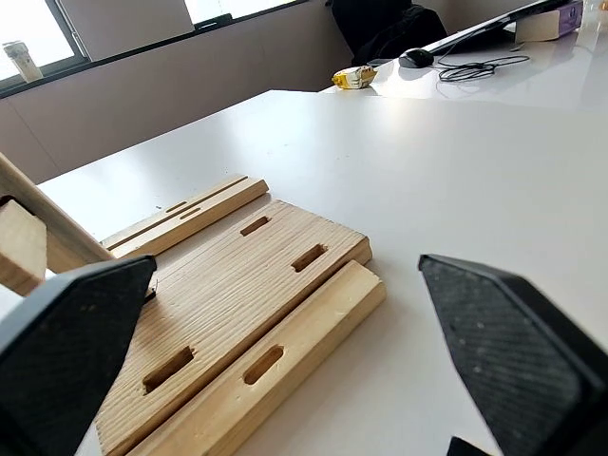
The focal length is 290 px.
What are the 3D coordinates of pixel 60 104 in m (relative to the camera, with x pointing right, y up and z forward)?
(-0.931, 0.561, 1.142)

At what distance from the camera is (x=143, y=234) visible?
0.357 m

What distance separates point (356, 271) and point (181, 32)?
152.2 centimetres

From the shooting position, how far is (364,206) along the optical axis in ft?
1.070

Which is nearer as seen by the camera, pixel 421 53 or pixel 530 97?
pixel 530 97

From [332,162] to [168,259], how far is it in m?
0.264

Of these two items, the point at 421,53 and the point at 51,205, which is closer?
the point at 51,205

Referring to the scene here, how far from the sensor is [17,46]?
1.041 m

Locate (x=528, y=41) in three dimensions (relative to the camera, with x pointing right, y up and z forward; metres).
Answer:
(0.567, 0.493, 0.687)

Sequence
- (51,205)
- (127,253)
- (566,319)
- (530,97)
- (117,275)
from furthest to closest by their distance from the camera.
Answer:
(530,97)
(127,253)
(51,205)
(117,275)
(566,319)

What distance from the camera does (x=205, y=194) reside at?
1.326 ft

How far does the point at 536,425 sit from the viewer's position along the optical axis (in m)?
0.051

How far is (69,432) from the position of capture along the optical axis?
0.196 feet

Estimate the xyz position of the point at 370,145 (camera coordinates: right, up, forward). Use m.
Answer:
(0.119, 0.154, 0.446)

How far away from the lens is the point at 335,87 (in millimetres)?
775

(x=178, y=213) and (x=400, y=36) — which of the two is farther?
(x=400, y=36)

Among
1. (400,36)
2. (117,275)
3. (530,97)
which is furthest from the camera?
(400,36)

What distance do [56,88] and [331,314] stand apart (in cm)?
148.3

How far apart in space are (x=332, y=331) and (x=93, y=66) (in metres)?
1.500

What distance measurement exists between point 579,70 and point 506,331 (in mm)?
691

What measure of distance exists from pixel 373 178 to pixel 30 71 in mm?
1463

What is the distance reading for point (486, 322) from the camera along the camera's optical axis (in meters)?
0.063

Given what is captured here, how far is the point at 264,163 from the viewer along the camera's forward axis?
489mm
